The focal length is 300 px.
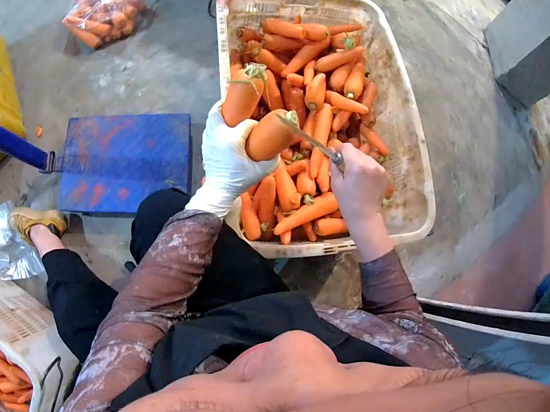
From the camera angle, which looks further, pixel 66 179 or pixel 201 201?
pixel 66 179

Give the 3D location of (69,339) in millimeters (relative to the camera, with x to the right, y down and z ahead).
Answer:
(-443, 318, 511)

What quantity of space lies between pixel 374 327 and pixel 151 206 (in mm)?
373

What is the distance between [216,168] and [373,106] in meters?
0.584

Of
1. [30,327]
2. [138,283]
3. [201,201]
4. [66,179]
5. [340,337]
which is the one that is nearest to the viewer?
[340,337]

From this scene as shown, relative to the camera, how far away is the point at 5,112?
2.038 ft

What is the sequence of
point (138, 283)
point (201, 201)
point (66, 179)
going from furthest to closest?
point (66, 179)
point (201, 201)
point (138, 283)

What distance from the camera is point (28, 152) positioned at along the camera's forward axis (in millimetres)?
582

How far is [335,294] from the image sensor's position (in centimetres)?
89.8

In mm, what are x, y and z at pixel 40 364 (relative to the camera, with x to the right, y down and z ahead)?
(-501, 383, 452)

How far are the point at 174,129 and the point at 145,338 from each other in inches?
25.72

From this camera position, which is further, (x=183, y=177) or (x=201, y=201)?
(x=183, y=177)

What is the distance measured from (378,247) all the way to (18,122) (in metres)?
1.093

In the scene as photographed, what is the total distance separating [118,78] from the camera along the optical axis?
0.852 meters

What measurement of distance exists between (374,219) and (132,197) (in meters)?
0.631

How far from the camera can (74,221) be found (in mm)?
785

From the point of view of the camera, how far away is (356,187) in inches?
16.42

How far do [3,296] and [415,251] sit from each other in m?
1.323

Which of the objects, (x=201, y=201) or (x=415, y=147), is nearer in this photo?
(x=201, y=201)

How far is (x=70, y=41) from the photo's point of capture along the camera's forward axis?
2.710 feet

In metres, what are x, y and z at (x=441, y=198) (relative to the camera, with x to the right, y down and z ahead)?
(0.651, -0.015, 1.035)

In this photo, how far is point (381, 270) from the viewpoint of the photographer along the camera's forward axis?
42.8cm

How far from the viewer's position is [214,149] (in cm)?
42.3
